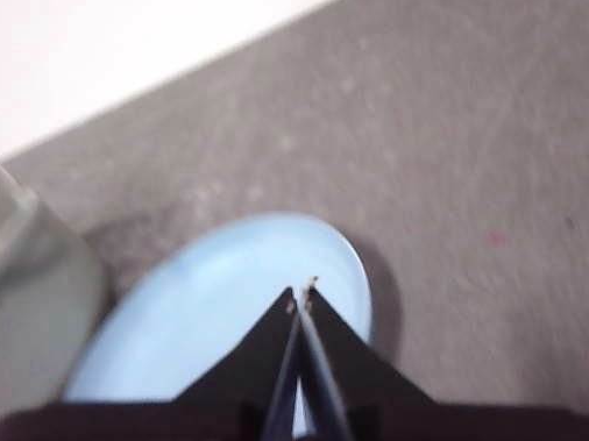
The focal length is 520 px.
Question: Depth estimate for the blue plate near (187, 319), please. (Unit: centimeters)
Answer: 36 cm

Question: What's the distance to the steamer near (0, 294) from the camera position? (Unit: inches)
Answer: 12 in

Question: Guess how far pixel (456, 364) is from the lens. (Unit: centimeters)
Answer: 25 cm

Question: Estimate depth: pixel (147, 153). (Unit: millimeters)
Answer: 626 mm

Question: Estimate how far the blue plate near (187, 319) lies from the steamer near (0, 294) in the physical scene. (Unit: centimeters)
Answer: 11 cm

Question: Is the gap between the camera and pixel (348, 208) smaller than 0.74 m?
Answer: yes

